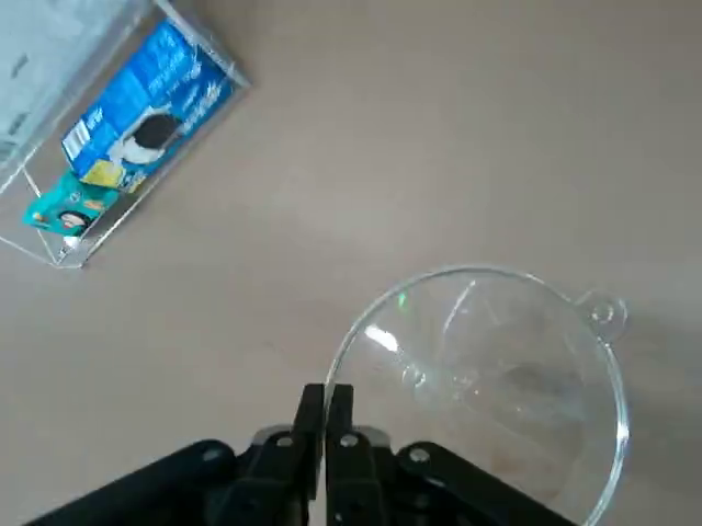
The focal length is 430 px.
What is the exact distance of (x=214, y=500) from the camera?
0.309 feet

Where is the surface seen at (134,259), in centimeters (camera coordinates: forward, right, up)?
(49.1, -25.3, 1.2)

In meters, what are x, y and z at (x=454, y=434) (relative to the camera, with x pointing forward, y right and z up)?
(0.178, 0.043, -0.070)

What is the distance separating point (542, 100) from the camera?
1.157 feet

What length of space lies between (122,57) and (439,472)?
46.3 cm

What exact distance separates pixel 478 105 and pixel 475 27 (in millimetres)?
69

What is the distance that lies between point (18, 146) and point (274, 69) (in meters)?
0.30

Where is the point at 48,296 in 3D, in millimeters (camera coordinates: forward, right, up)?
(537, -387, -35)

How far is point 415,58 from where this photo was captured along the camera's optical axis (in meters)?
0.39

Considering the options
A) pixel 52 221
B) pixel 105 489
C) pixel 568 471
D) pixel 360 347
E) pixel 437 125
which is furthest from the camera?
pixel 52 221

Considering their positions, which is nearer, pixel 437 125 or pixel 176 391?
pixel 437 125

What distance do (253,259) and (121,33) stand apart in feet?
0.80

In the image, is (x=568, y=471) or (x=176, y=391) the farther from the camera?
(x=176, y=391)

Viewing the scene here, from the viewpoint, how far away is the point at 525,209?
35.8cm

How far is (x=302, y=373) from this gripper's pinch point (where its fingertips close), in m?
0.28

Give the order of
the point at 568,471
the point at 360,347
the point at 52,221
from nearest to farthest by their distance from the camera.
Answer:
the point at 568,471
the point at 360,347
the point at 52,221

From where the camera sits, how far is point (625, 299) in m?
0.34

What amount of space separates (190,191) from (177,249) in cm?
6.6

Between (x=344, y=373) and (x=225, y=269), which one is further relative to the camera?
(x=225, y=269)

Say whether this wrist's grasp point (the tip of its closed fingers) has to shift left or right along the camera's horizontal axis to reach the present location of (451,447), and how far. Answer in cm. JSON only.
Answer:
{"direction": "right", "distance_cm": 4.9}

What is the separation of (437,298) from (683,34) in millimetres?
322

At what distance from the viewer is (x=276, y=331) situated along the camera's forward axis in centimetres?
43.3

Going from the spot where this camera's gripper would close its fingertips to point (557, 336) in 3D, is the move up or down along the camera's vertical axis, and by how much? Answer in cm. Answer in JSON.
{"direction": "up", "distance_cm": 2.2}

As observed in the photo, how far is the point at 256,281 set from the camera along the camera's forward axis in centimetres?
44.0

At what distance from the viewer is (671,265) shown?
32.5cm

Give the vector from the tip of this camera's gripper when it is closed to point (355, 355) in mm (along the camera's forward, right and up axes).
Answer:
(60, 10, 7)

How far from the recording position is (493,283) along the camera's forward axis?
18.4 cm
